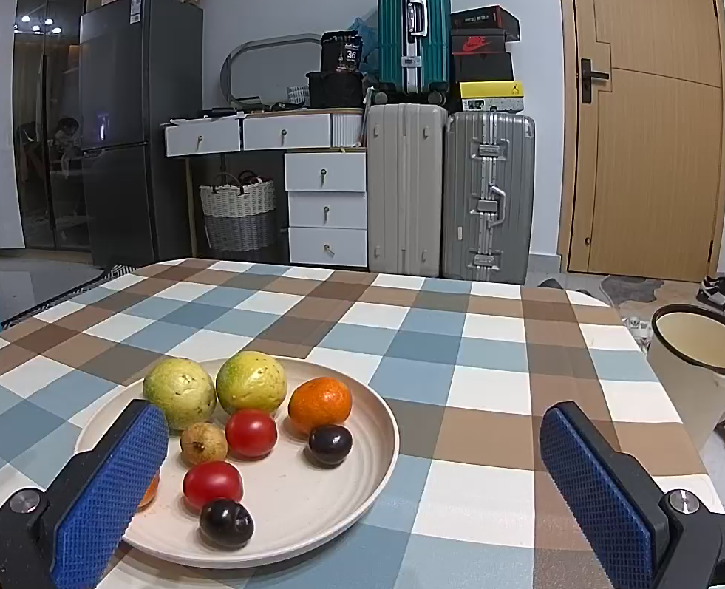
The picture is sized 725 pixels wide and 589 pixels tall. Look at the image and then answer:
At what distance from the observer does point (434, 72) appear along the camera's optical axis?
1741mm

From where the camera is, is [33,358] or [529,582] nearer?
[529,582]

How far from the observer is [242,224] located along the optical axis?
2.150 m

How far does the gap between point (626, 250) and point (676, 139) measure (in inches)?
28.82

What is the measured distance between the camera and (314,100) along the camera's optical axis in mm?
2010

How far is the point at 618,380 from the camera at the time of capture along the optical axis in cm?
36.5

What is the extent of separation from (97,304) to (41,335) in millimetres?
112

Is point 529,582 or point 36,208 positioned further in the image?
point 36,208

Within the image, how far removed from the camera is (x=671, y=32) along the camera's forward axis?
1.830m

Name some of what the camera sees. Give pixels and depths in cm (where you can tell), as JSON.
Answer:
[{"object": "small brown fruit", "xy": [204, 441], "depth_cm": 25.4}, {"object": "cream plate", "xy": [370, 477]}, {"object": "cream bin", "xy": [698, 359]}]

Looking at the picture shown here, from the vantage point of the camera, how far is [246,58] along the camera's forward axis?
100.06 inches

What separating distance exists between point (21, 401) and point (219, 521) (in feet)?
0.863

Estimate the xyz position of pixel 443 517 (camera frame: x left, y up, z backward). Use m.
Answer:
(-0.046, -0.127, -0.233)

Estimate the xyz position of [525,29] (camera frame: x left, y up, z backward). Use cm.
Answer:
(-89.5, 143.3, -205.1)

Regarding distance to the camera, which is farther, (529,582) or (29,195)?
(29,195)

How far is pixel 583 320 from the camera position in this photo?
0.504 m

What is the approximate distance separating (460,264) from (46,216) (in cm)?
313.0

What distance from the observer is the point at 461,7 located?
210.2 centimetres
